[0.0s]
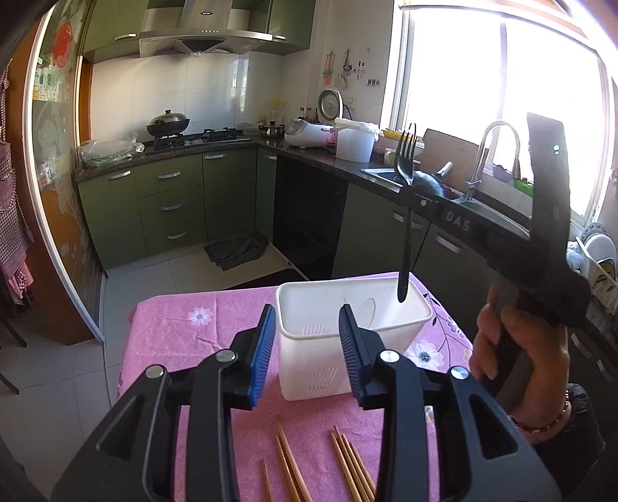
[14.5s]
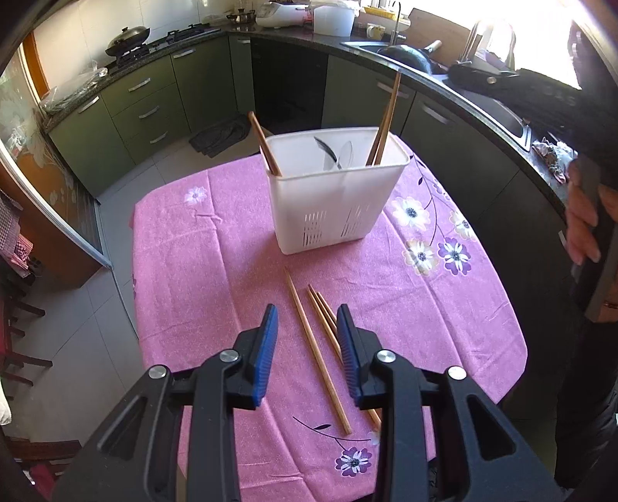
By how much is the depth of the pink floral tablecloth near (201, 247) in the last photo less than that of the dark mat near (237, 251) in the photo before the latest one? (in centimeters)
141.6 cm
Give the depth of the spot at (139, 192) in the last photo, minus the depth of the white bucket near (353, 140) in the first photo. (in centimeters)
18.6 cm
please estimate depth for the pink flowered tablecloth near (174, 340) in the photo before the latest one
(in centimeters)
31.3 cm
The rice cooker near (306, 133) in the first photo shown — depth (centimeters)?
126.8 cm
